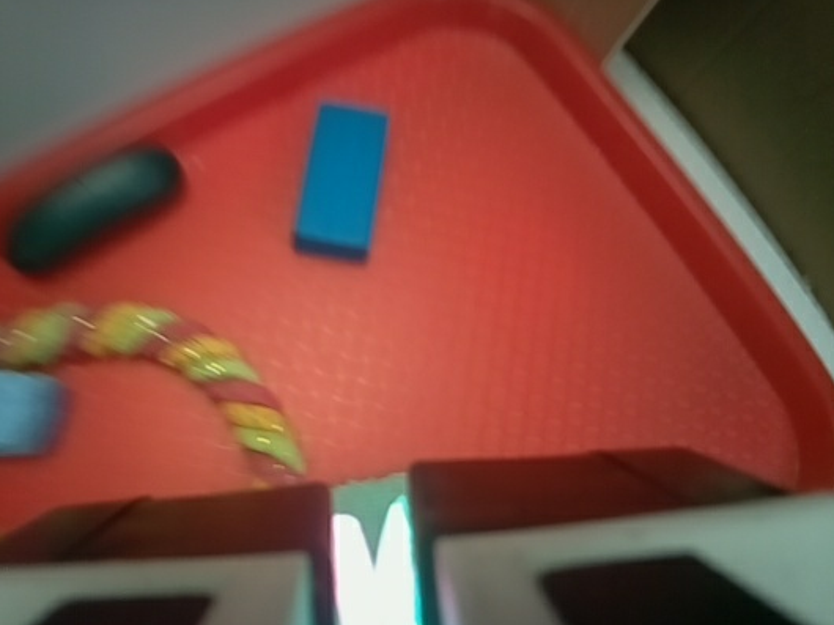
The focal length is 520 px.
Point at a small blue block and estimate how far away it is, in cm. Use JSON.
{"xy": [334, 227], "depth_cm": 20.6}
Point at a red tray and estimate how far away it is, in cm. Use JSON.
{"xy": [554, 299], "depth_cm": 22.3}
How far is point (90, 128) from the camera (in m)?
0.201
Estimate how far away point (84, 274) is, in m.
0.199
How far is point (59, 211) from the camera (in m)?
0.188
